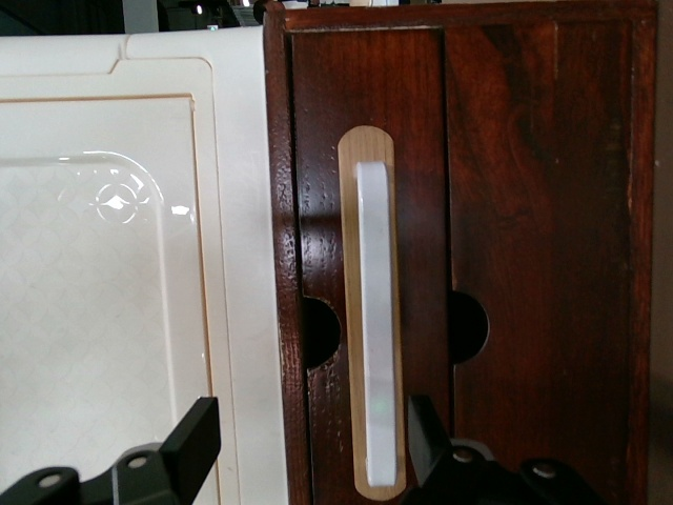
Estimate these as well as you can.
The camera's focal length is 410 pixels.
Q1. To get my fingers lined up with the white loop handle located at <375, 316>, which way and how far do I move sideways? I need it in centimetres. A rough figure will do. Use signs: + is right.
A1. +3

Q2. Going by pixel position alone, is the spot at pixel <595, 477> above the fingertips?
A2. no

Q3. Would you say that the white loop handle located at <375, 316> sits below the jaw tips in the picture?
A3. no

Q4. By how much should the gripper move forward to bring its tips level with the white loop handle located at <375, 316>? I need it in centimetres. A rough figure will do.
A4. 3

